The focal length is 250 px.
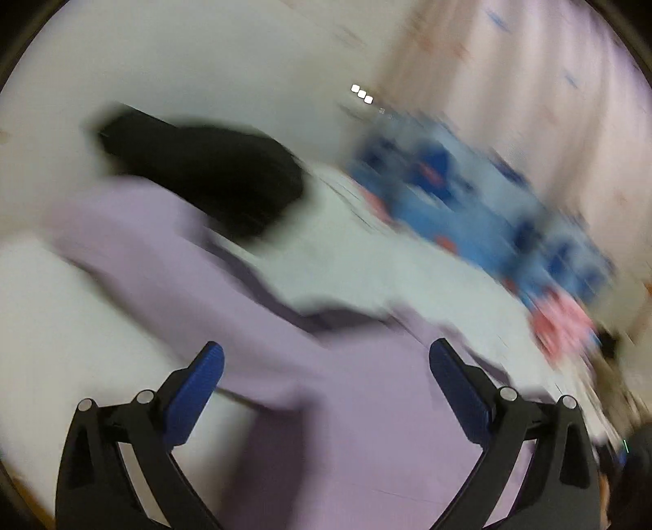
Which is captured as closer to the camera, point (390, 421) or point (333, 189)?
point (390, 421)

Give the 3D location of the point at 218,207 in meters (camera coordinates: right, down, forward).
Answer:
(-0.182, -0.108, 0.383)

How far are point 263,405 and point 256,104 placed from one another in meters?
1.11

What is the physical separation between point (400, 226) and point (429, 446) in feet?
2.60

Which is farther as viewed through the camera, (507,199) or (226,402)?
(507,199)

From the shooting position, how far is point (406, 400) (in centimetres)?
31.2

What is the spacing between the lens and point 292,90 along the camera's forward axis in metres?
0.93

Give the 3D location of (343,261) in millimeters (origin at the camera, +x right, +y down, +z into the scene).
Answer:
(43, -29, 658)

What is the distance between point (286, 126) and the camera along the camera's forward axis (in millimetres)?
1029

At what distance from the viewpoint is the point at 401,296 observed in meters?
0.62

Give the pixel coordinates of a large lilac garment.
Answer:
(252,310)

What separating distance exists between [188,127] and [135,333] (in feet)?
1.15

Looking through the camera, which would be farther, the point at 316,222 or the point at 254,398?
the point at 316,222

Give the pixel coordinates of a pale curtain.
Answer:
(529, 81)

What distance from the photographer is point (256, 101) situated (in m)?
0.88

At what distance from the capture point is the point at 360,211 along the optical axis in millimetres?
819

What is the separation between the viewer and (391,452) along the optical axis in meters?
0.24

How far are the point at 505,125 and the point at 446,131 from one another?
26.8 cm

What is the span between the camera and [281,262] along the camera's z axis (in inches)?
22.45

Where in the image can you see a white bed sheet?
[61, 326]
